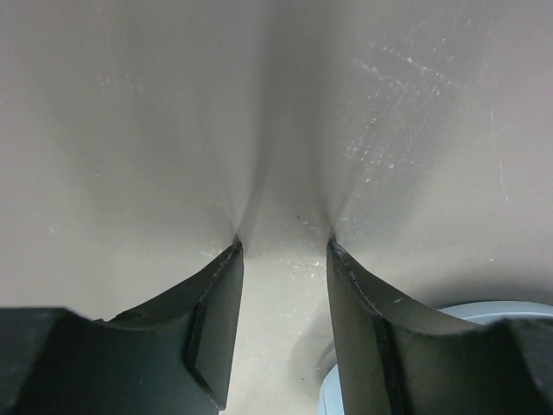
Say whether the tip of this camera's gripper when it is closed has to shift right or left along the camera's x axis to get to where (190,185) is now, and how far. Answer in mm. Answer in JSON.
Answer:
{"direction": "left", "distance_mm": 35}

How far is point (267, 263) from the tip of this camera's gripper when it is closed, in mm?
12

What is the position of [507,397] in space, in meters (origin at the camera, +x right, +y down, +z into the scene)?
(0.023, 0.019, 0.033)

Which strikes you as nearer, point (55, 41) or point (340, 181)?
point (55, 41)

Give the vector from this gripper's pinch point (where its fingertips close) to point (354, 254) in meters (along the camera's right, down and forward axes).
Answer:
(0.032, 0.002, 0.004)

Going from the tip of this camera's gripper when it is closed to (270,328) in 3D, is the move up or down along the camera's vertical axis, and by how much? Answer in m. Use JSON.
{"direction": "down", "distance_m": 0.050}

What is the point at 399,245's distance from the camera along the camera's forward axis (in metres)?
0.149

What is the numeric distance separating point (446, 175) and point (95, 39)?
0.399ft

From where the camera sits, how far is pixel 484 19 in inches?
3.52

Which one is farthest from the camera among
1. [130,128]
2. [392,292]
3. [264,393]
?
[264,393]

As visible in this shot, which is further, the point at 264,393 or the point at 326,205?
the point at 264,393

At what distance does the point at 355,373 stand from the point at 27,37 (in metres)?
0.127

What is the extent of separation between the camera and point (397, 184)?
0.127m

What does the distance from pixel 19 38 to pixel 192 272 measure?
0.108 metres

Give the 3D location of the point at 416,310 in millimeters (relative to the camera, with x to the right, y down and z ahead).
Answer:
(31, 23, 76)

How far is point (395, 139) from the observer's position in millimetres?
114

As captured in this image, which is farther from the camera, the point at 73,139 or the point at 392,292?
the point at 73,139

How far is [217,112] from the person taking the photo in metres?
0.107

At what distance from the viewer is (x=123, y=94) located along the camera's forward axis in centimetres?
10.3

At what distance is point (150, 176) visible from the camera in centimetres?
12.4

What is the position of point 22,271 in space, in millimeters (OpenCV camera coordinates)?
(-124, 30, 160)

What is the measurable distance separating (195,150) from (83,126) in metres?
0.037

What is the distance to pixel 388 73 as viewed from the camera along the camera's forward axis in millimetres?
99

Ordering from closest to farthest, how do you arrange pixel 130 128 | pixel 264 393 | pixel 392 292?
pixel 392 292
pixel 130 128
pixel 264 393

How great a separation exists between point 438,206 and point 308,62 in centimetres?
7.8

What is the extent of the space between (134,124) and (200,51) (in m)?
0.034

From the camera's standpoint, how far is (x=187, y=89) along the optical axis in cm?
10.2
